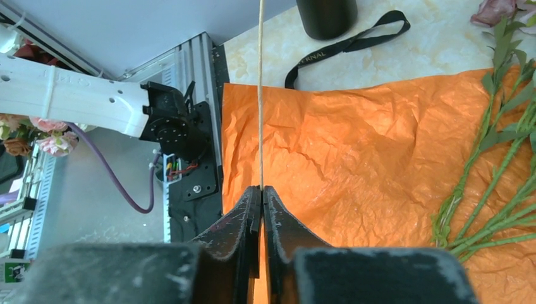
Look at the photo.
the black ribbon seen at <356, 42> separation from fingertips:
42.1 cm
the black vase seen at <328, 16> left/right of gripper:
Right
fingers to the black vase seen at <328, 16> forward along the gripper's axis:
39.1 cm
